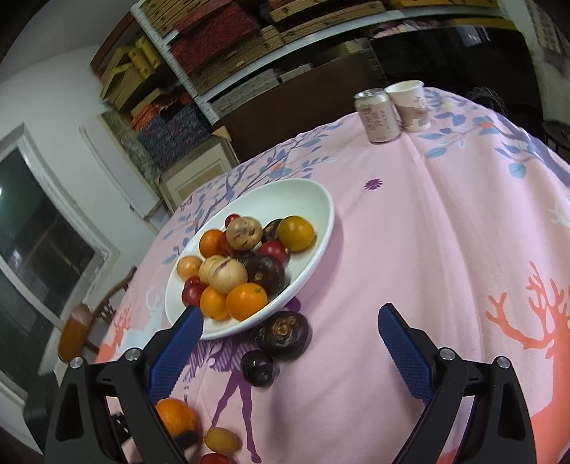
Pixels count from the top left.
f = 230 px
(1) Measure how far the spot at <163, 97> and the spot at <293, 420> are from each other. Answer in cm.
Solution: About 184.3 cm
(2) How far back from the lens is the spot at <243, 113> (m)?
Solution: About 1.081 m
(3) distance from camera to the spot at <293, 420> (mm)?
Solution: About 130 mm
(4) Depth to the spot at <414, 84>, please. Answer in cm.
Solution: About 28.8 cm
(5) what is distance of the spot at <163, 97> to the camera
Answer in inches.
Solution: About 50.6 in
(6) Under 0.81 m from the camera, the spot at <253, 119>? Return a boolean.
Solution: False
